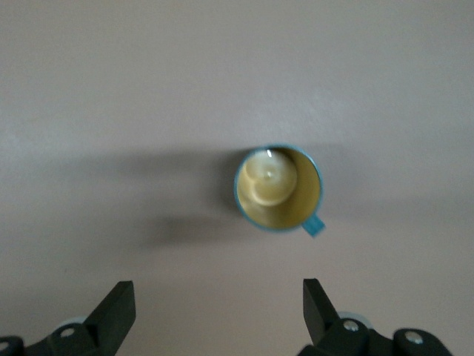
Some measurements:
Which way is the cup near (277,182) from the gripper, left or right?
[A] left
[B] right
[B] right
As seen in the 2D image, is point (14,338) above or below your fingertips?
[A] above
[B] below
[B] below
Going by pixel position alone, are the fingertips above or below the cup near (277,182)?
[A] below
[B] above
[A] below
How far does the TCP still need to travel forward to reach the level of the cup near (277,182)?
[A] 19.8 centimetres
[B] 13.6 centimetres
[A] 19.8 centimetres
